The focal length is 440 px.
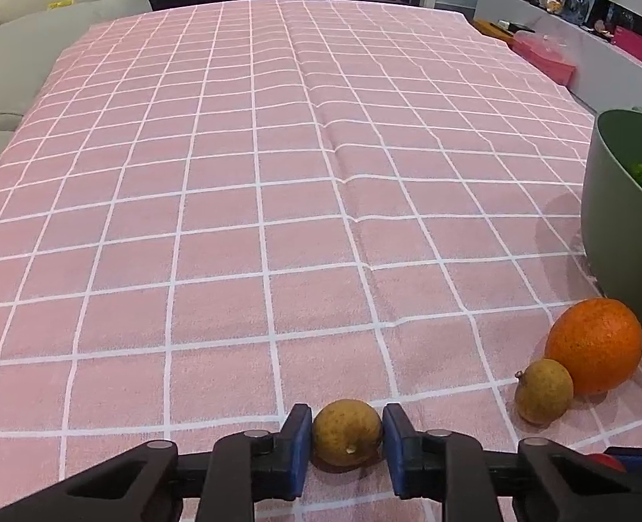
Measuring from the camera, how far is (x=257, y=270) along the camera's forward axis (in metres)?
0.22

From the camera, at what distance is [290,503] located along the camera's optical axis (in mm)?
140

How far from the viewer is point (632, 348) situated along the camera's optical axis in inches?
6.09

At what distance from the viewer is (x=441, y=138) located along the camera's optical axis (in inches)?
13.31

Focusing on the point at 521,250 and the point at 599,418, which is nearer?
the point at 599,418

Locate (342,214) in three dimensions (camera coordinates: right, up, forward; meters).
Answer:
(0.012, 0.027, 0.256)

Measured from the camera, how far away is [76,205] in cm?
25.9

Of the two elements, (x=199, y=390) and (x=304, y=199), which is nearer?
(x=199, y=390)

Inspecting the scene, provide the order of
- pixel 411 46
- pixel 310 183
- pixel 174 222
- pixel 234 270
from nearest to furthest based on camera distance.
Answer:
pixel 234 270, pixel 174 222, pixel 310 183, pixel 411 46

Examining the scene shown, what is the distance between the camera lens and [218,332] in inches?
7.61

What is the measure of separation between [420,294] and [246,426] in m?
0.11

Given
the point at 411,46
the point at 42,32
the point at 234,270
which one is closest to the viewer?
the point at 234,270

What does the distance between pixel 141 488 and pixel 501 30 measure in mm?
2408

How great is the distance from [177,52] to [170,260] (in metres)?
0.37

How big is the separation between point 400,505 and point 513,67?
575mm

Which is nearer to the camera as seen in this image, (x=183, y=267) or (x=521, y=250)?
(x=183, y=267)

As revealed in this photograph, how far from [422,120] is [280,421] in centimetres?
28.6

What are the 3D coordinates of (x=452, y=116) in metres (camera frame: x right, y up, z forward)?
(0.116, 0.133, 0.374)

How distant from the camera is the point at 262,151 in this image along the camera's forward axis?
30.5cm

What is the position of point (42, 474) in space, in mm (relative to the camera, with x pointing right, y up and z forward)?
(-115, -82, 138)

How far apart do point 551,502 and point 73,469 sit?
166 mm

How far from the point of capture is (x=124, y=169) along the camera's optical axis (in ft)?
0.94

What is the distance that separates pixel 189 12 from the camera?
64.5cm
